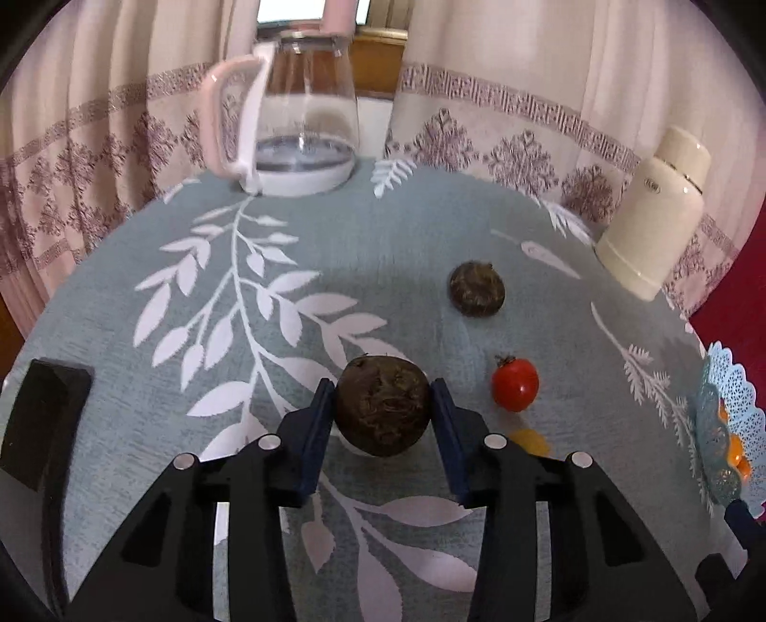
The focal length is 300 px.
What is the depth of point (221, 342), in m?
0.153
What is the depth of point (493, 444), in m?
0.074
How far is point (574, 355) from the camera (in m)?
0.188
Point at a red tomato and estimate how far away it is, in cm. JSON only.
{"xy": [514, 381], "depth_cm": 14.2}
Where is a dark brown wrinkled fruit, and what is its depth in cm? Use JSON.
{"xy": [381, 398], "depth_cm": 10.4}
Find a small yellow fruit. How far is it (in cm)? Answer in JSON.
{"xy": [527, 439], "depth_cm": 11.8}
